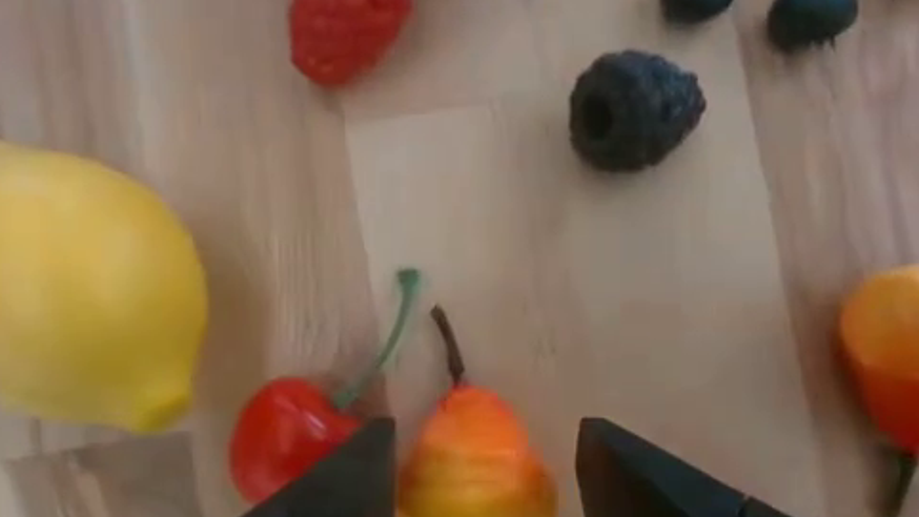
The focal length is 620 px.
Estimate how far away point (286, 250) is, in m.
0.13
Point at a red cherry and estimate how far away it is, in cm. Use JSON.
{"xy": [285, 437], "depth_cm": 11.2}
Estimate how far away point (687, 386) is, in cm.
12.8
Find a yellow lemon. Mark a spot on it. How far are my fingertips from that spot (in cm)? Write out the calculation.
Where the fingertips would meet: pixel (497, 445), depth ≈ 11.0 cm
Yellow lemon: pixel (60, 285), depth ≈ 9.4 cm
Ahead = object depth - fingertip depth = 9.4 - 11.0 = -1.6 cm
Right of the fingertips ≈ -6.8 cm
Down from the fingertips ≈ -2.7 cm
Total distance = √(ahead² + right² + down²) = √((-1.6)² + (-6.8)² + (-2.7)²) = 7.5 cm
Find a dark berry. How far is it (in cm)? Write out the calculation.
Pixel: (635, 107)
Edge pixels: (588, 67), (672, 150)
Apparent size = √((672 - 588)² + (150 - 67)²) = 118 px
Actual size ≈ 2.3 cm
Distance from the camera = focal length × actual size / apparent size = 620 × 2.3 / 118 = 12.1 cm
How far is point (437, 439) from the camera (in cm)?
11.0
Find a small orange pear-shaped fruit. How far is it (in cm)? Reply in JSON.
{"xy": [471, 489], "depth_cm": 10.5}
